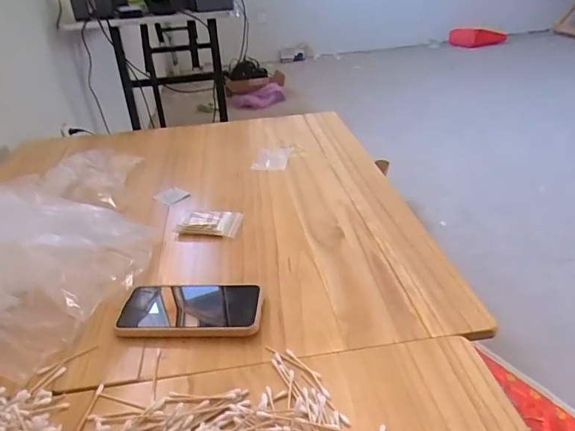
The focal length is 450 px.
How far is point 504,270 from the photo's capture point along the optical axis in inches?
57.36

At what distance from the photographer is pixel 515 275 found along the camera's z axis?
143.9 centimetres

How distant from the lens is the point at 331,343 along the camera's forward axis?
0.492 metres

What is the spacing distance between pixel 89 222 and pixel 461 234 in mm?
1343

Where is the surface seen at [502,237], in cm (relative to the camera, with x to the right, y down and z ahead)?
(76.1, 7.8, 159.2)

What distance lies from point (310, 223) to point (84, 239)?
325mm

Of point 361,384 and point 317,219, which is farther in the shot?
point 317,219

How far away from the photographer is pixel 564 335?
118.7 cm

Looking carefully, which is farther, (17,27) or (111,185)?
(17,27)

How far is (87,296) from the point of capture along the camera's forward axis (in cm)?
53.2

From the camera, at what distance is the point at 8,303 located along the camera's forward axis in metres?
0.510

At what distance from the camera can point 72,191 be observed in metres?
0.739

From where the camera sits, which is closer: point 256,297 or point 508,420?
point 508,420

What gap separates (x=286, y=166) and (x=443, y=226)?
976mm

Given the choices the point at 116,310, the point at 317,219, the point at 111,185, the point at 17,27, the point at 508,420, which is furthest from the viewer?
the point at 17,27

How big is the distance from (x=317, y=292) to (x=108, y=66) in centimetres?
160.8

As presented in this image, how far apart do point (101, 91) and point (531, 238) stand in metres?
1.745

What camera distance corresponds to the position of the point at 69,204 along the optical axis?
70.4 centimetres

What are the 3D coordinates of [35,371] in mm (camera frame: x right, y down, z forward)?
(-269, 167, 471)

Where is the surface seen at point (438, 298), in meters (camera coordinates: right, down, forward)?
(0.182, 0.101, 0.540)

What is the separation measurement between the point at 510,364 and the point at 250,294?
0.843 m

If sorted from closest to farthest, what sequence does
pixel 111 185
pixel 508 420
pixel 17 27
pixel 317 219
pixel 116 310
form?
pixel 508 420 → pixel 116 310 → pixel 317 219 → pixel 111 185 → pixel 17 27

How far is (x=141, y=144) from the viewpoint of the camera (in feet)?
3.721
